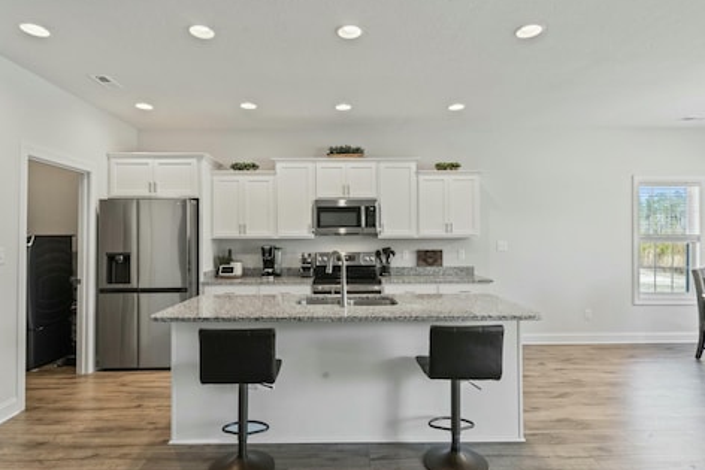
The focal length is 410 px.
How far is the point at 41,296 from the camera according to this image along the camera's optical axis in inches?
164

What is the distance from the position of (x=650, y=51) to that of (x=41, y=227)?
20.6 ft

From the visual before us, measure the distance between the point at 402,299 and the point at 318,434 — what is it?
42.6 inches

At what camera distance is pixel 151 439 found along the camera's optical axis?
2672mm

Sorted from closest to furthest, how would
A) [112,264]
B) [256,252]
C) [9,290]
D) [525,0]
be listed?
1. [525,0]
2. [9,290]
3. [112,264]
4. [256,252]

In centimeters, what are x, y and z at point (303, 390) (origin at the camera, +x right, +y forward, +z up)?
(-32, 265, -102)

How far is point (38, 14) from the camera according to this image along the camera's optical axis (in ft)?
7.84

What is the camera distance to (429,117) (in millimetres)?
4664

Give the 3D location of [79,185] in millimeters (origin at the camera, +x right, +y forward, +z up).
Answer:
(-2744, 4050, 495)

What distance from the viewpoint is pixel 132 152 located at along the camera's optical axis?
4.44 metres

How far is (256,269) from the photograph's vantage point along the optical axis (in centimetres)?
495

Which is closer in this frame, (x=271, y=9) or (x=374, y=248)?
(x=271, y=9)

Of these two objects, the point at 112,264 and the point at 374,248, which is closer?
the point at 112,264

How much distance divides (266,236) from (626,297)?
4514 mm

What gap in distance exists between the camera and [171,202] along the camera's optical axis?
4.18m

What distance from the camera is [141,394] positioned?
11.3ft

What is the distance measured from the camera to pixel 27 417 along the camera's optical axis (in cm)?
302

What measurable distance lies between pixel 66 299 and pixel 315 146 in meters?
3.36

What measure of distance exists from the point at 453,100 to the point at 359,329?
8.49 feet

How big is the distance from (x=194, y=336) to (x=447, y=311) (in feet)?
5.27

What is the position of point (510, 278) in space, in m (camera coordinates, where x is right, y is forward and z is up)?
(1.97, 5.13, -0.54)

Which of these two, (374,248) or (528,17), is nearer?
(528,17)

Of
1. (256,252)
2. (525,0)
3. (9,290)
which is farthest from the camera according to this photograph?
(256,252)
